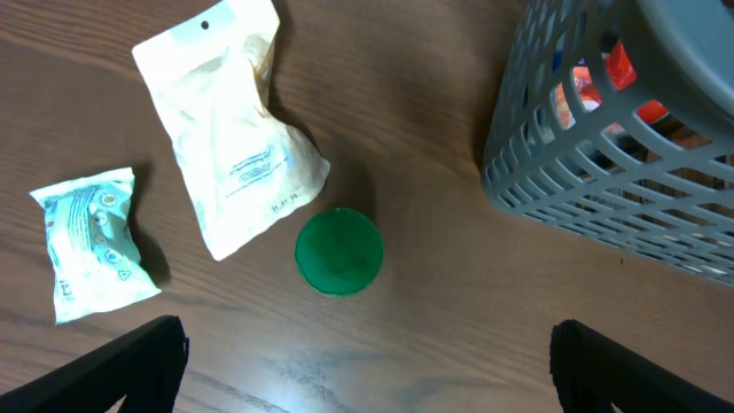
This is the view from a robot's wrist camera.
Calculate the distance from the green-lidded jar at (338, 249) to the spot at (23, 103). approximately 35.1 cm
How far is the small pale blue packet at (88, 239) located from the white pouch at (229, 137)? approximately 13.8 cm
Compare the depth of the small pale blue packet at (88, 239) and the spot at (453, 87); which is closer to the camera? the small pale blue packet at (88, 239)
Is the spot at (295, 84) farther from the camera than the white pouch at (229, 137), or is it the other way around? the spot at (295, 84)
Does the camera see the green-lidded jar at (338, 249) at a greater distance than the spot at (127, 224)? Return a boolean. false
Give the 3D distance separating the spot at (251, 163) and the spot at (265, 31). approximately 12.8 cm
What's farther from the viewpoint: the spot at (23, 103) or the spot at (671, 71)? the spot at (23, 103)
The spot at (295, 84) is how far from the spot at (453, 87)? approximately 16.9 cm
